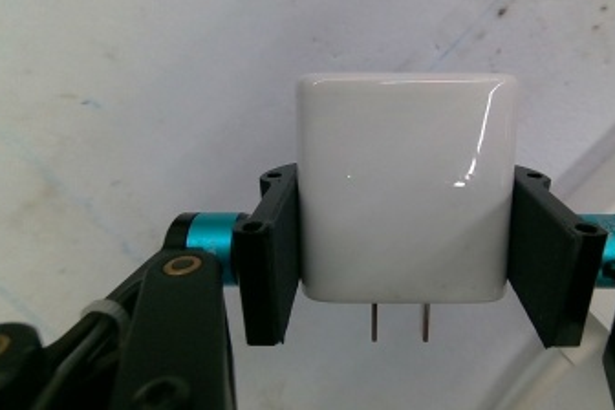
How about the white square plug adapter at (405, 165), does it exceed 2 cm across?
Yes.
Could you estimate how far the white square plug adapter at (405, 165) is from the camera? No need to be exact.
0.09 m.
